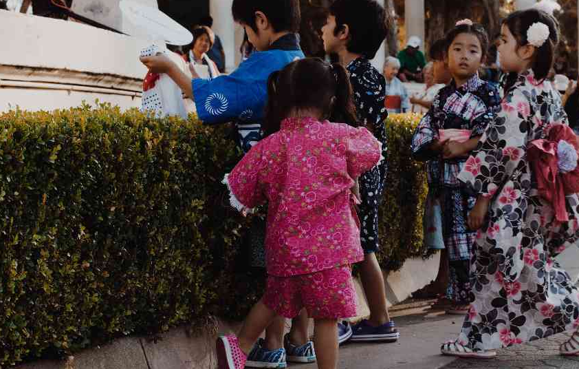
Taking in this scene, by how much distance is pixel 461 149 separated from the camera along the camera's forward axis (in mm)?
6361

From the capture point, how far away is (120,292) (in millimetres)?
4220

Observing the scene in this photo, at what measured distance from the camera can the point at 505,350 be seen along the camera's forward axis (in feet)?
18.3

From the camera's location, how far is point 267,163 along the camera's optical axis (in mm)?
4202

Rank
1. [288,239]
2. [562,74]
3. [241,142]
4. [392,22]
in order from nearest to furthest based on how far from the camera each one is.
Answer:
[288,239]
[241,142]
[562,74]
[392,22]

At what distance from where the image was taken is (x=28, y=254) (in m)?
3.68

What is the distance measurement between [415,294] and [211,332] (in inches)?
117

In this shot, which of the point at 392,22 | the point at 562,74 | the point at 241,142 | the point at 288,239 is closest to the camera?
the point at 288,239

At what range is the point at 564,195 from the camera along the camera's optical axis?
17.3ft

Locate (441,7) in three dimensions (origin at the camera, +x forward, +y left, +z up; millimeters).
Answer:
(38220, -5888, 6845)

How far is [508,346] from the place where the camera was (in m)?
5.46

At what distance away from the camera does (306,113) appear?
4.30 meters

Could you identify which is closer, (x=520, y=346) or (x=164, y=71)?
(x=164, y=71)

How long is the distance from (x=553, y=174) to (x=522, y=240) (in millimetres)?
386

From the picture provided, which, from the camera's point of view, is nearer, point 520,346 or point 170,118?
point 170,118

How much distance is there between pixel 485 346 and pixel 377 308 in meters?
0.65

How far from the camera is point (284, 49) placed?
15.7ft

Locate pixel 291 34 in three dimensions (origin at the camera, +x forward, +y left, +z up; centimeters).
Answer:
(483, -1, 73)

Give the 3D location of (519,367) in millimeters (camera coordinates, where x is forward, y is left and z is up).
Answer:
(5079, -1179, -935)

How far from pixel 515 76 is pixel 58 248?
277cm

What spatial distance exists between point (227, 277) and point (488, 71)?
11.9 m

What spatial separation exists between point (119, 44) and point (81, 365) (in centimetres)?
317
